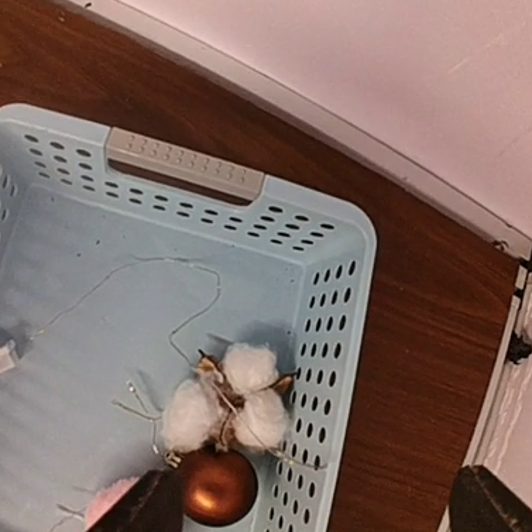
(1) Which half of a non-mirrored copy of this photo contains the part of the basket seen at 68,257, left or right?
Solution: left
(2) Ranked by vertical place in the image, with rank 1 nearest the top edge, which of the white fluffy ornament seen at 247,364 or the copper ball has the higher-numbered rank?
Solution: the copper ball
